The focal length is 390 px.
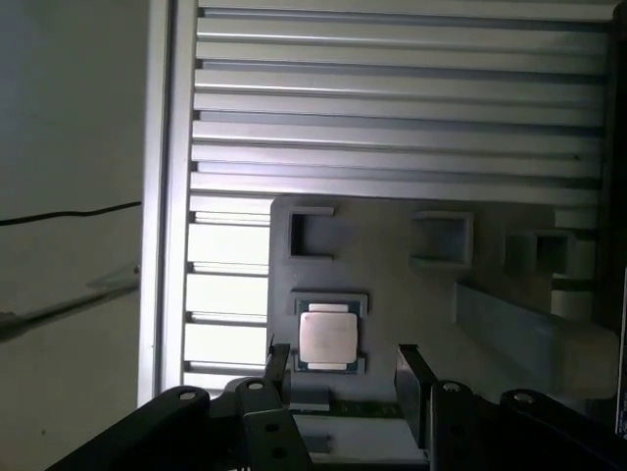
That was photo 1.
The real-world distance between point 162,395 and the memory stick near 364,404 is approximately 22.4 cm.
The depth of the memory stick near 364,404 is 29.7 cm.
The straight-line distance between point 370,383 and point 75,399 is 122.8 cm.
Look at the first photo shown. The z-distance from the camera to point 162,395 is 10.6 cm.
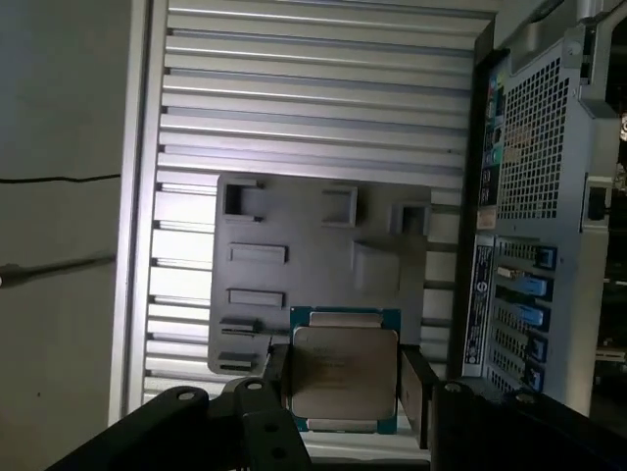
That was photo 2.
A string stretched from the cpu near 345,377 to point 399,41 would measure 35.5 cm.
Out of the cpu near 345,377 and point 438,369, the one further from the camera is point 438,369.
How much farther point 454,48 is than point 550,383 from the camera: 14.4 cm.
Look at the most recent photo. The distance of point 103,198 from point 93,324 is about 41.4 cm.
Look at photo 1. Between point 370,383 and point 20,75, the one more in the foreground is point 370,383.
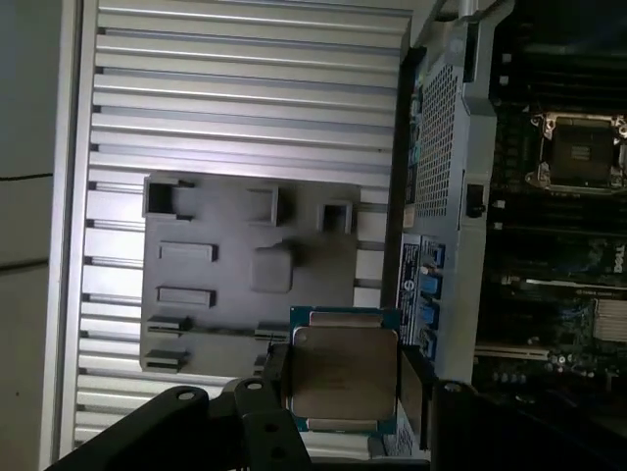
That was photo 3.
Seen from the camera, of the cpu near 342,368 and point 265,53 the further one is point 265,53.
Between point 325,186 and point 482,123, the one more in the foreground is point 482,123.
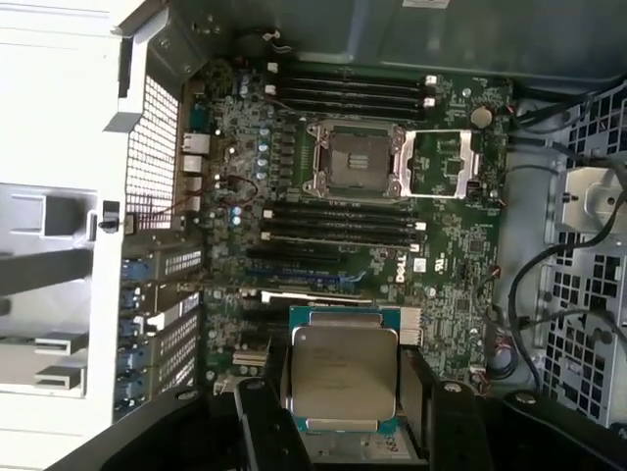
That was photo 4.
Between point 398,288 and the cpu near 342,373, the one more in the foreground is the cpu near 342,373.
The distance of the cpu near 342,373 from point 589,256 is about 29.7 cm.
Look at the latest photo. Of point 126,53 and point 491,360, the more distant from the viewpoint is point 491,360.
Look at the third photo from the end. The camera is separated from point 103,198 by 124.7 cm.
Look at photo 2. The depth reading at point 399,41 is 39.1 cm.
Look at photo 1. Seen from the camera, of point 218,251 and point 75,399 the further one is point 75,399.
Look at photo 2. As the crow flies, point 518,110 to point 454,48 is 11.8 cm.
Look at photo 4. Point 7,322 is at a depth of 40.0 cm.
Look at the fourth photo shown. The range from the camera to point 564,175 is 29.9 cm.
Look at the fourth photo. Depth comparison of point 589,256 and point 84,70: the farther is point 84,70.
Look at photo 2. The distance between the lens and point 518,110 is 31.5 cm.
